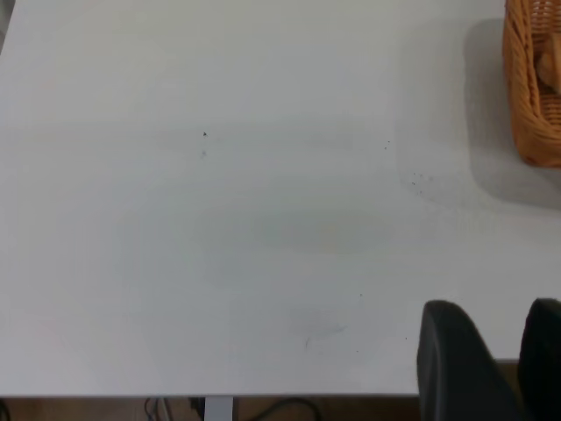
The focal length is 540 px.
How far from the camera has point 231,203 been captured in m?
0.461

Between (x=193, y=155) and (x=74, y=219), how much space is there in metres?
0.115

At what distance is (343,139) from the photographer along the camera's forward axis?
1.585 feet

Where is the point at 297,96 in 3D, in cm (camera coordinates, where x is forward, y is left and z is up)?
(50.3, -1.1, 11.3)

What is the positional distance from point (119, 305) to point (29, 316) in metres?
0.071

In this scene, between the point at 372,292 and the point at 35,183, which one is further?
the point at 35,183

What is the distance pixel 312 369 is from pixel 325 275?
0.074m

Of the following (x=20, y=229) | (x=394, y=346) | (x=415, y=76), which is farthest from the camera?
(x=415, y=76)

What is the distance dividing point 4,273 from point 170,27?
0.279 meters

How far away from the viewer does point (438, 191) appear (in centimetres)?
46.0

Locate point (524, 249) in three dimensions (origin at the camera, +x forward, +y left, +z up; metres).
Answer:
(0.438, -0.193, -0.026)

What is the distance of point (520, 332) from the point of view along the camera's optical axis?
41.1 cm

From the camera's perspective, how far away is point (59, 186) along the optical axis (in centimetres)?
47.2

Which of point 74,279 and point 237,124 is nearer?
point 74,279

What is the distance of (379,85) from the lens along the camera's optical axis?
50.6 cm

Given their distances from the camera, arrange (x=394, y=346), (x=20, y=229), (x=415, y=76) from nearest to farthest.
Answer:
1. (x=394, y=346)
2. (x=20, y=229)
3. (x=415, y=76)

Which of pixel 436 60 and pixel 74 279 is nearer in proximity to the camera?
pixel 74 279

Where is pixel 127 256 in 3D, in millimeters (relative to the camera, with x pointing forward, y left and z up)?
(445, 131, -32)

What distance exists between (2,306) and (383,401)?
30.8cm

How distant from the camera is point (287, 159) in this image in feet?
1.564

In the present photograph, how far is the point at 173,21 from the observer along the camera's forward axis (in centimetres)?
54.2

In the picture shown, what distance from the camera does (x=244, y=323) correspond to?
42.0 cm

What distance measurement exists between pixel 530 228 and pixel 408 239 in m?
0.101
